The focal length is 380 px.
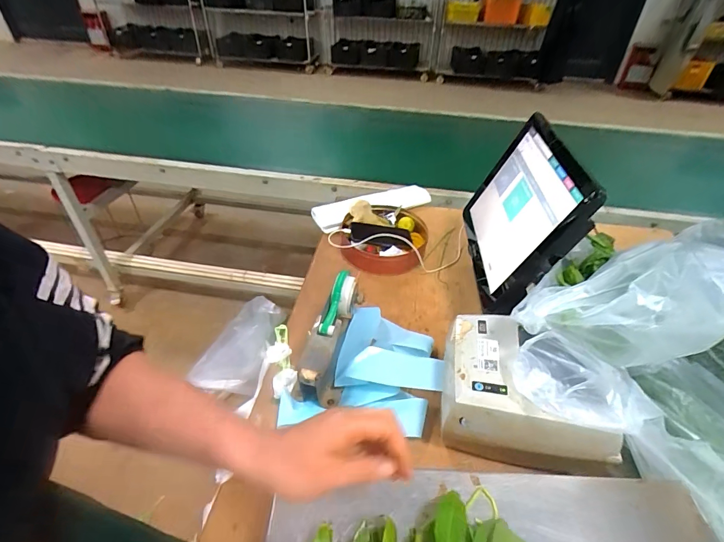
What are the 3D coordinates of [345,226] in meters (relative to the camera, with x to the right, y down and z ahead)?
(-0.041, -0.112, 0.953)

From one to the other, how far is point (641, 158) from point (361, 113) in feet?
3.42

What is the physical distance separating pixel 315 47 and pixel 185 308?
3.981 feet

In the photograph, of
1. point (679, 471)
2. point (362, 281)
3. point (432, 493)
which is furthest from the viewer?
point (362, 281)

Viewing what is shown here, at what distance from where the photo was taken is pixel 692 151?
4.413ft

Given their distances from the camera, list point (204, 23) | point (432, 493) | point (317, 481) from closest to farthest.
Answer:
point (317, 481) → point (432, 493) → point (204, 23)

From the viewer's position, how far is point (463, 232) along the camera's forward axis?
3.334 feet

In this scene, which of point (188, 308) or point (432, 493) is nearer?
point (432, 493)

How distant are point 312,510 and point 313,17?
4.443 ft

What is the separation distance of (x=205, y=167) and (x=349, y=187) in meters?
0.41

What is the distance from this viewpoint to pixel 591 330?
1.696 ft

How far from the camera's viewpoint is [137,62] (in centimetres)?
158.0

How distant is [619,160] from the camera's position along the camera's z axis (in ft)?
4.66

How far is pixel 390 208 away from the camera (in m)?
1.01

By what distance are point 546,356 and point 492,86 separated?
2.10 metres

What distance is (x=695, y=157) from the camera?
1.35 meters

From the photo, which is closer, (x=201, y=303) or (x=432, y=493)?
(x=432, y=493)

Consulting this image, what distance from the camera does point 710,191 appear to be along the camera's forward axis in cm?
140.4

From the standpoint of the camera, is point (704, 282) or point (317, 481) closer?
point (317, 481)

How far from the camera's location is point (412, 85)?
6.976ft

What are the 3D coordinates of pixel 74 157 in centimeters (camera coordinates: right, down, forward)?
(-82.3, -32.7, 109.2)

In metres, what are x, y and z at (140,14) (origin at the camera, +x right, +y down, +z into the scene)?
(-0.853, -0.985, 1.465)

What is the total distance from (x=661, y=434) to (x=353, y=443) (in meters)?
0.41
